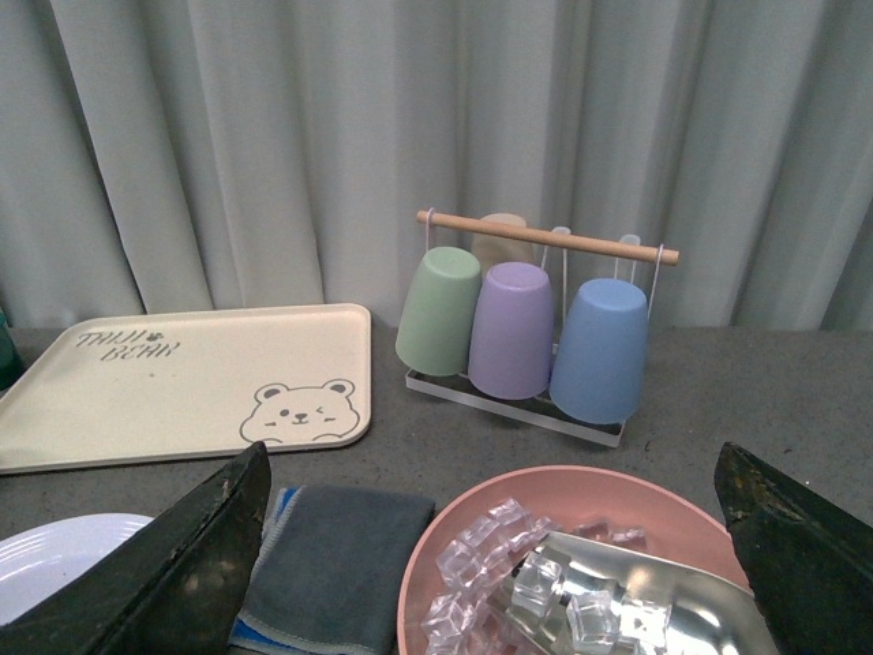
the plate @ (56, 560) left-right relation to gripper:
left
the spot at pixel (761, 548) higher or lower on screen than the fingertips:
lower
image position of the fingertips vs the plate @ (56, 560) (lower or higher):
higher
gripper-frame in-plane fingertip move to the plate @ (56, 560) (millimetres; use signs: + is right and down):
-287, 271
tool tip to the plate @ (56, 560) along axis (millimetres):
181
